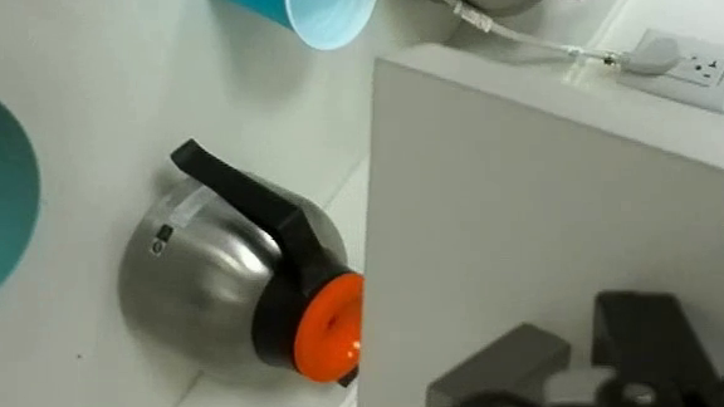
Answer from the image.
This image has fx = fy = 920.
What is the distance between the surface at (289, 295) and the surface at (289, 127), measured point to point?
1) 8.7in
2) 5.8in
1
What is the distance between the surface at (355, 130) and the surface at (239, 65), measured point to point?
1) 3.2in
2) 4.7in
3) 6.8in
3
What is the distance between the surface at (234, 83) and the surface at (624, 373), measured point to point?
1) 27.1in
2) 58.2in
1
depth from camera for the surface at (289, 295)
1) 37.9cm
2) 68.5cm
2
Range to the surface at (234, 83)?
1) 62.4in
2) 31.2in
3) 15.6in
2
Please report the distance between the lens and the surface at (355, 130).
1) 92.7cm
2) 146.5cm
1
